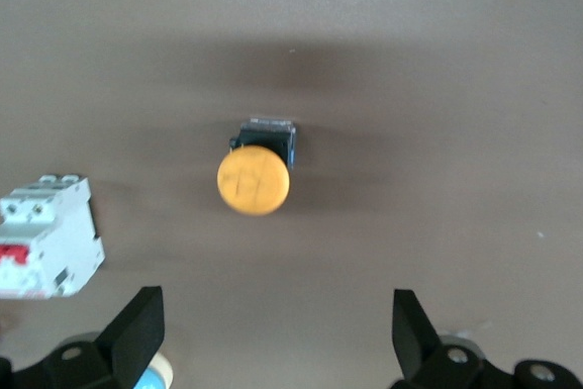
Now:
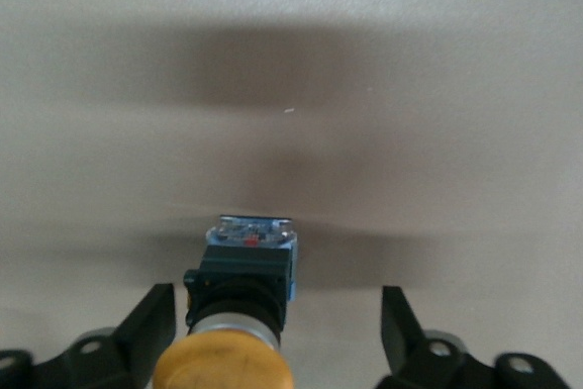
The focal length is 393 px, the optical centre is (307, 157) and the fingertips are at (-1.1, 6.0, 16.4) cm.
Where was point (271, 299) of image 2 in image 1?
[279, 150]
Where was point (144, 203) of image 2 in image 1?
[202, 109]
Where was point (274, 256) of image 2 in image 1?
[281, 134]
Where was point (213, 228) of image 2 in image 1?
[245, 123]
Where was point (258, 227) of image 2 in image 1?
[272, 124]
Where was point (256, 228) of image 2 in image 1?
[271, 124]
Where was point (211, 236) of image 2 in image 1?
[244, 126]
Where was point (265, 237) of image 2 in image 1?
[276, 128]
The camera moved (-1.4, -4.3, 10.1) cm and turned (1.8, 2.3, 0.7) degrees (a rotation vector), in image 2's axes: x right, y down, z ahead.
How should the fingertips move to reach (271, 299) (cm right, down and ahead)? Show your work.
Match in image 1: (279, 150)
Lens distortion: small
Without the rotation = (279, 150) rotated by (-1.8, -2.3, -0.7) degrees = (263, 163)
Shift in y = 163 - 299 = -136 px
Pixels from centre = 163 - 157 = 6 px
Depth = (focal length * move down - pixels from centre * move ahead) / shift = (393 * (-4.3) - 6 * 10.1) / (-136) = (-1689.9 - 60.6) / (-136) = -1750.5 / (-136) = 12.9 cm
Right of the camera = (x - centre x) * depth / focal length = (271 - 307) * 12.9 / 393 = -1.2 cm
Down from the camera = (y - centre y) * depth / focal length = (299 - 157) * 12.9 / 393 = 4.7 cm
From the fingertips = (right, down, depth) - fingertips = (-1.2, 4.7, 12.9) - (-1.1, 6.0, 16.4) = (-0.1, -1.3, -3.5) cm
Would the fingertips close on that exact spot? maybe
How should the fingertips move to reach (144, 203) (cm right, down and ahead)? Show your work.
Match in image 1: (202, 109)
Lens distortion: small
Without the rotation = (202, 109) rotated by (-1.8, -2.3, -0.7) degrees = (185, 122)
Shift in y = 122 - 203 = -81 px
Pixels from centre = 122 - 157 = -35 px
Depth = (focal length * move down - pixels from centre * move ahead) / shift = (393 * (-4.3) - (-35) * 10.1) / (-81) = (-1689.9 - (-353.5)) / (-81) = -1336.4 / (-81) = 16.5 cm
Right of the camera = (x - centre x) * depth / focal length = (144 - 307) * 16.5 / 393 = -6.8 cm
Down from the camera = (y - centre y) * depth / focal length = (203 - 157) * 16.5 / 393 = 1.9 cm
From the fingertips = (right, down, depth) - fingertips = (-6.8, 1.9, 16.5) - (-1.1, 6.0, 16.4) = (-5.7, -4.1, 0.1) cm
Would the fingertips close on that exact spot? no
